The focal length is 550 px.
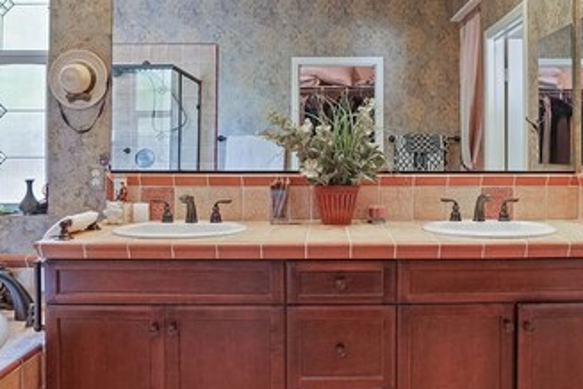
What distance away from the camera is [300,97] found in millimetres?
2384

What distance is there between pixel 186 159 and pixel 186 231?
1.18ft

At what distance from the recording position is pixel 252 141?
95.3 inches

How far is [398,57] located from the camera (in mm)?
2361

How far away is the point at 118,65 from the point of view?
241 cm

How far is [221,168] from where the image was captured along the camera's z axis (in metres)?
2.43

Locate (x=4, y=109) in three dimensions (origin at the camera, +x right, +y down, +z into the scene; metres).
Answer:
(-1.30, -0.39, 2.61)

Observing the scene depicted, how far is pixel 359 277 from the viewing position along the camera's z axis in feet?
6.11

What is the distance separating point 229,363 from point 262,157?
892mm

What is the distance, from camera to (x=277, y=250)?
185 cm

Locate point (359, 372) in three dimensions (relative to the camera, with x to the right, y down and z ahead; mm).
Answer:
(234, 592, 1884)

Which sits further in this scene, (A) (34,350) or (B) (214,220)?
(B) (214,220)

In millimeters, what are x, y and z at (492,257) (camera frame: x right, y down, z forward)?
(680, 211, 1816)

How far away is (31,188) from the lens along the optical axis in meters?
2.53

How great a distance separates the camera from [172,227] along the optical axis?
229 cm

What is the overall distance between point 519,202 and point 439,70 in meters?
0.68

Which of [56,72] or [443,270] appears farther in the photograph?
[56,72]

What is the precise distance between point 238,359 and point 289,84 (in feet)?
3.76

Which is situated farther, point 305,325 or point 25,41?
point 25,41

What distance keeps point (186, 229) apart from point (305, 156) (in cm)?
56

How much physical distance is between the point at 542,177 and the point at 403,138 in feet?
2.10
